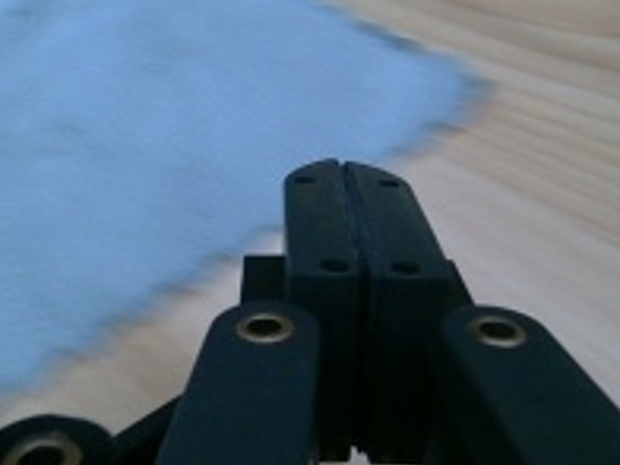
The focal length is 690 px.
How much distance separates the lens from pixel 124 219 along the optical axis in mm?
164

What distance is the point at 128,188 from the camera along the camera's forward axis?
0.170 meters

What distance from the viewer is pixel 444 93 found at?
0.188 m

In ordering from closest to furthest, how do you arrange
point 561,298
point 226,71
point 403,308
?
point 403,308, point 561,298, point 226,71

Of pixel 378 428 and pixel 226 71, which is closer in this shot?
pixel 378 428

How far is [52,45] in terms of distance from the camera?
202 mm

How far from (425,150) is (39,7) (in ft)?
0.434

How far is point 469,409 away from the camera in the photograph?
0.217 feet

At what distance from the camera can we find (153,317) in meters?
0.149

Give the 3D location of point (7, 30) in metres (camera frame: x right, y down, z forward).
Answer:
(-0.094, -0.063, 0.207)

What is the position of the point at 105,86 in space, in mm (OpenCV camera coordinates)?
(-58, -41, 191)

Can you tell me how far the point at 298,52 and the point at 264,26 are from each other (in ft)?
0.054

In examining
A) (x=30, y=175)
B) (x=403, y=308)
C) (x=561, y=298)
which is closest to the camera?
(x=403, y=308)

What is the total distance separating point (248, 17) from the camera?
208 mm

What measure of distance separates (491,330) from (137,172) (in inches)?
4.69

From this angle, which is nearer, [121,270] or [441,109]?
[121,270]

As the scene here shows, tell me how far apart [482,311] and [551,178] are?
0.105 m

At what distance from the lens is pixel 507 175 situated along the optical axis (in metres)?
0.172

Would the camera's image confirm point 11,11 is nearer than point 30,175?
No

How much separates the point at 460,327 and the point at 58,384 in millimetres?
97

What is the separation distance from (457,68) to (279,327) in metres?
0.140

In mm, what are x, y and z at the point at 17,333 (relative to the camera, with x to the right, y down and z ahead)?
(-63, 22, 147)

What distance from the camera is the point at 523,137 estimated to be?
17.9 centimetres
